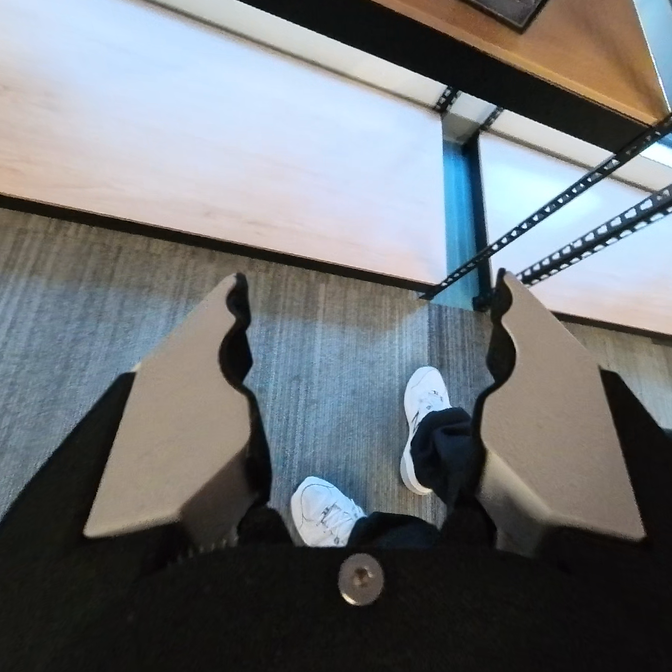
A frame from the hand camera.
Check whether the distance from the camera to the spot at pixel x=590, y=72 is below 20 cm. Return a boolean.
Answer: false
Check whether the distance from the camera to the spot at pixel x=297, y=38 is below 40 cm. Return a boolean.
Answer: false
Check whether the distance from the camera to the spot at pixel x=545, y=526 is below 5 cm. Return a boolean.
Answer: false
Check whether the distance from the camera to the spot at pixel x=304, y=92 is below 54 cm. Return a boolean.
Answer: false
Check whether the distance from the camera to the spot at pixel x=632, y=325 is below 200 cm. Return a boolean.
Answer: true
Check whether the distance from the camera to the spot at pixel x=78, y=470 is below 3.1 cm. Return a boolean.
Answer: false
